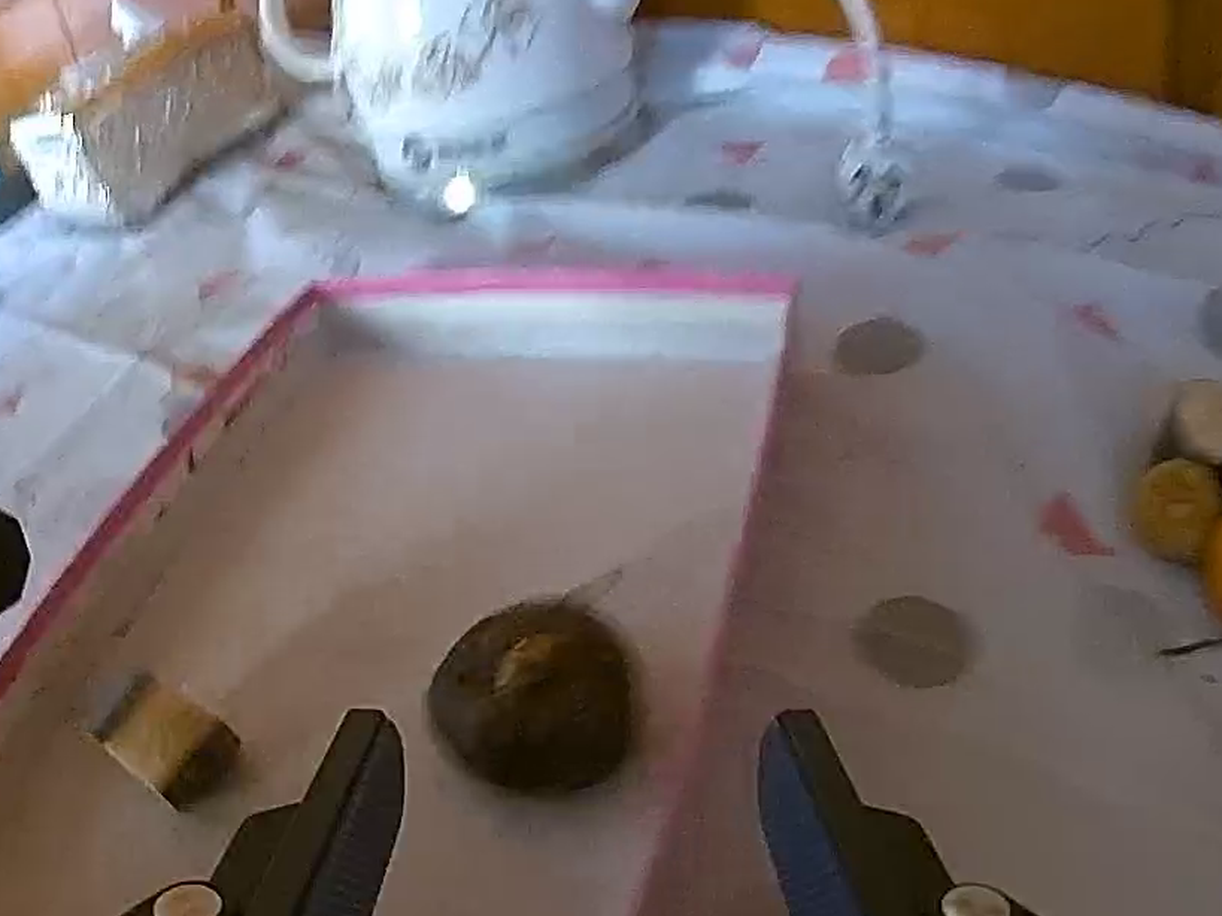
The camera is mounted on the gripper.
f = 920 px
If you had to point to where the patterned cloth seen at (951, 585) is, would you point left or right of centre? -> right
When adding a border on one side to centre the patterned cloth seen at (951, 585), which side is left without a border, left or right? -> left
